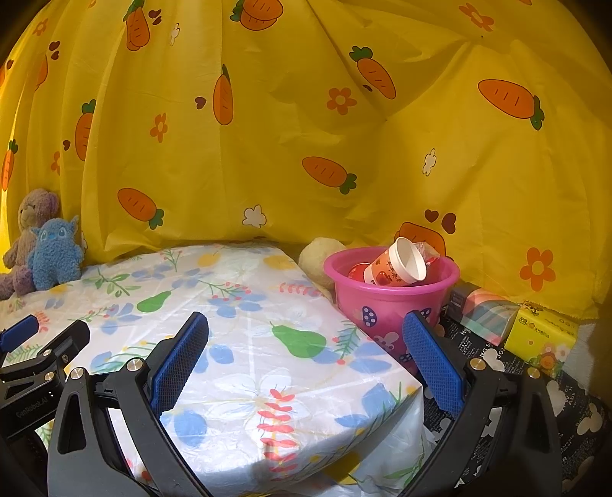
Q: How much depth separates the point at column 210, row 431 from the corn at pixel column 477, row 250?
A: I'd need a view that shows the corn, and this one doesn't.
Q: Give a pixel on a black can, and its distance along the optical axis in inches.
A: I can't tell, because I don't see any black can.
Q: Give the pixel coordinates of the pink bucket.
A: column 389, row 306
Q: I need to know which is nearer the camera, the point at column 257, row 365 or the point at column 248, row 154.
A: The point at column 257, row 365
